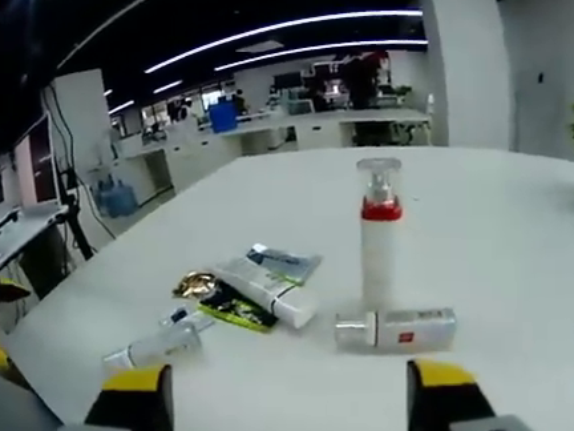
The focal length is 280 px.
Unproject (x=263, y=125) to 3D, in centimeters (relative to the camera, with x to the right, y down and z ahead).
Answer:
(-23.9, -93.2, 277.8)

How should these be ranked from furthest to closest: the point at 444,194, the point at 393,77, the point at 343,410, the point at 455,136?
the point at 393,77, the point at 455,136, the point at 444,194, the point at 343,410

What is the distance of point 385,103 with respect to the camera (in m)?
3.37

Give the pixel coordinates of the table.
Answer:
(530, 270)

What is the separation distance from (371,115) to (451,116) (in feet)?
2.63

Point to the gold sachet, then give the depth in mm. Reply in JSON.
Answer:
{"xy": [193, 282], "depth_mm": 396}

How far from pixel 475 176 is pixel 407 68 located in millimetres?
5423

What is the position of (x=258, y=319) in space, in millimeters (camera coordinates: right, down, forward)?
(-33, 120, 304)

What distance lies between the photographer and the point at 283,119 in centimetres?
313.2

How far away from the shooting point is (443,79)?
209.0 centimetres

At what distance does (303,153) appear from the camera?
112.4 cm

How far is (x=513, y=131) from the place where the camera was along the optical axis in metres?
2.32

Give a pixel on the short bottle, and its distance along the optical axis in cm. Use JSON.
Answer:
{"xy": [397, 329], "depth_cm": 22.9}

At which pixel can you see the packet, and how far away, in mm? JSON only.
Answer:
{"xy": [241, 311], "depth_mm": 320}

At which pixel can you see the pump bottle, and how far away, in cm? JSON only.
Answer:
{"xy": [379, 236], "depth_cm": 23.6}

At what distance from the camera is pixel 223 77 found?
228.11 inches

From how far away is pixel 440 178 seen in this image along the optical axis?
646 mm

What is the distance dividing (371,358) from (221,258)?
0.30 meters

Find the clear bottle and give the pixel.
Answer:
[158,346]

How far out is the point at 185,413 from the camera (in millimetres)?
197

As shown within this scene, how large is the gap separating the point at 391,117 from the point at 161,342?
2481mm

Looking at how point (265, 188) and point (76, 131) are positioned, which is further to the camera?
point (76, 131)

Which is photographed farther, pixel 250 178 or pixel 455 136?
pixel 455 136
